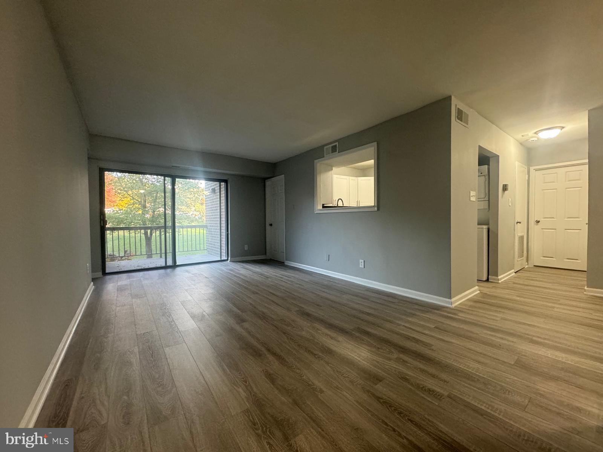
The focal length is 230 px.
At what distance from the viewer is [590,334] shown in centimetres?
215

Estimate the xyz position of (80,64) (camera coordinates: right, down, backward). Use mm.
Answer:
(-2099, -1527, -2217)

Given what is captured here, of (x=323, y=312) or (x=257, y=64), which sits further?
(x=323, y=312)

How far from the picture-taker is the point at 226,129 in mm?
3814

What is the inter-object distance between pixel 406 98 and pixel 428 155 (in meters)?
0.75

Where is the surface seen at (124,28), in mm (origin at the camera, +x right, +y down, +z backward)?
(-1365, -1522, -1801)

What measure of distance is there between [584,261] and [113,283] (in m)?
8.77

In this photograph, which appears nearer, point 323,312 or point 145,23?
point 145,23

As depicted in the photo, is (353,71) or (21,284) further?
(353,71)

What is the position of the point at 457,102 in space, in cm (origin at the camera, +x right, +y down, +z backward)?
(191, -151, -286)

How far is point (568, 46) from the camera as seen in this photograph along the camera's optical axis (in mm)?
1964

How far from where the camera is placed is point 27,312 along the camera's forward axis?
1.27 meters

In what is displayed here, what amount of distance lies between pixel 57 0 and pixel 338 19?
1.90 meters

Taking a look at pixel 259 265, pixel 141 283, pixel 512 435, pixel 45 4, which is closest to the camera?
pixel 512 435

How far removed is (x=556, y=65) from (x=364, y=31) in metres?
1.98

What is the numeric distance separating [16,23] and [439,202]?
3708 millimetres

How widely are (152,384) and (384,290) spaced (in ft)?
9.72

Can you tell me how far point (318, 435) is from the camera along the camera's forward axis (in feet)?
3.79

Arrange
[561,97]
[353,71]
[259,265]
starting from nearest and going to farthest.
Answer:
1. [353,71]
2. [561,97]
3. [259,265]

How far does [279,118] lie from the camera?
136 inches

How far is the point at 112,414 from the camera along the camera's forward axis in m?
1.28

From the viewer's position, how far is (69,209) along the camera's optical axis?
2365mm

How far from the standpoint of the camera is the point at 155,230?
5305 millimetres
